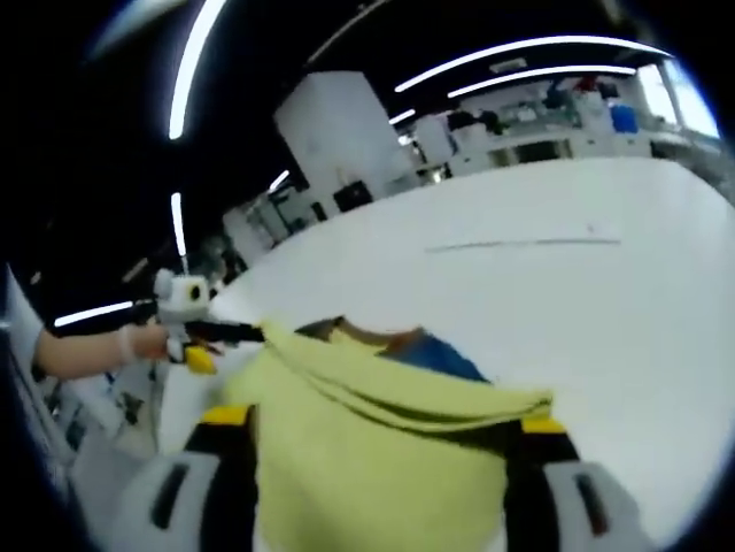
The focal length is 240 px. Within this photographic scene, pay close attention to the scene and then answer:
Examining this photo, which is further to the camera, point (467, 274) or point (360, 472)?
point (467, 274)

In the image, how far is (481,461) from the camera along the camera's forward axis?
103 millimetres

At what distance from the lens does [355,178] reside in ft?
8.405

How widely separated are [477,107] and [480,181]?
5.355 metres

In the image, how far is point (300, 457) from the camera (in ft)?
0.503

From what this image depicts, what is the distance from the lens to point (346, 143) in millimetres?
2314

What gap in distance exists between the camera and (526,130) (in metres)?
2.742

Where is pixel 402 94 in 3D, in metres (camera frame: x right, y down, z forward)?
(0.507, -4.119, 3.594)

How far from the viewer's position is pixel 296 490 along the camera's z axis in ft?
0.419

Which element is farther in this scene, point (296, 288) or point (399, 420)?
point (296, 288)

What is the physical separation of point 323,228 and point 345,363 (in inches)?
45.32

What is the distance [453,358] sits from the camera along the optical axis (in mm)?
175

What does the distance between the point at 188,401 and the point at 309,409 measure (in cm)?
35.0

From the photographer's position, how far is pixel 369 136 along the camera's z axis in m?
2.488

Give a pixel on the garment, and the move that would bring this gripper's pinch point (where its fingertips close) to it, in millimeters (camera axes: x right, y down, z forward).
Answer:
(368, 449), offset (-18, 48, 14)

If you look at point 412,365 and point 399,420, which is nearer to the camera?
point 399,420

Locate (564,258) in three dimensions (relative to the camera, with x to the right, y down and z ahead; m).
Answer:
(0.207, -0.044, 0.206)

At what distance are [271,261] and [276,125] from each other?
2853mm
